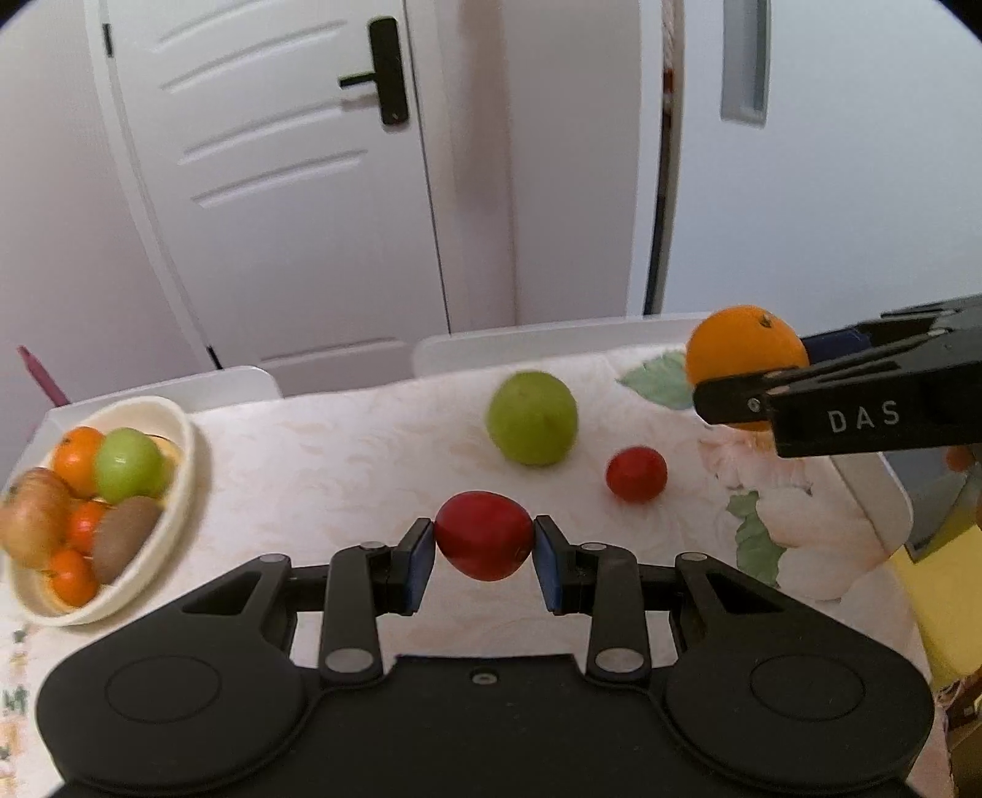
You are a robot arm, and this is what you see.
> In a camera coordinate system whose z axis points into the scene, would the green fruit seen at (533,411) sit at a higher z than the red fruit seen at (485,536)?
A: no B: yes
B: yes
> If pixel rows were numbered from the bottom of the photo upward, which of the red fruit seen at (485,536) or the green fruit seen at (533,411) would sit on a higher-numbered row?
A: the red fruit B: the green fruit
B: the green fruit
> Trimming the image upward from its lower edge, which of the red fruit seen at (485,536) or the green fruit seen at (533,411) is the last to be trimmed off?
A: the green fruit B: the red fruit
A: the green fruit
